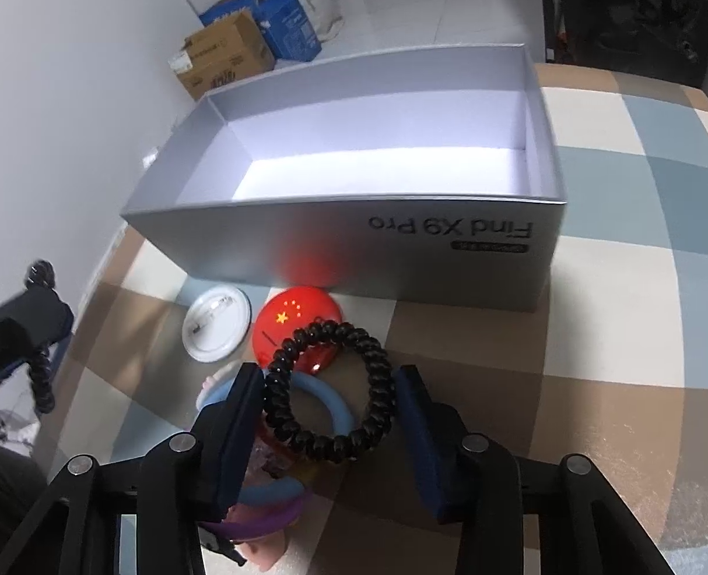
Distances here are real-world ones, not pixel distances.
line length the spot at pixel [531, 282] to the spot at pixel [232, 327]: 0.132 metres
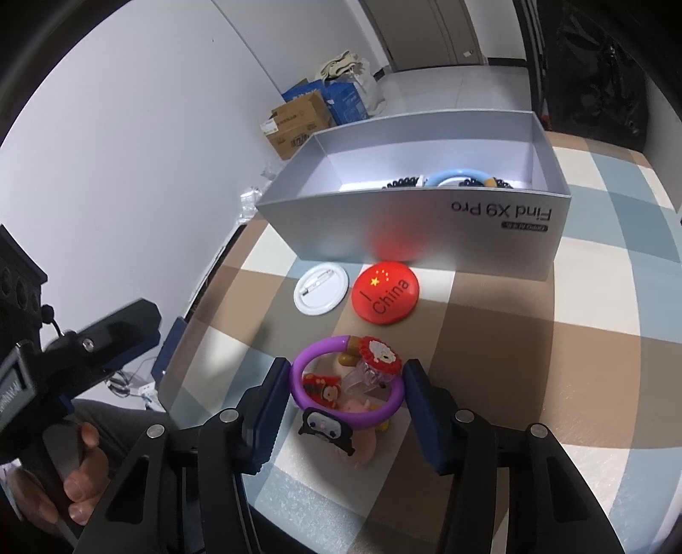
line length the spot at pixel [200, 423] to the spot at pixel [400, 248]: 0.196 metres
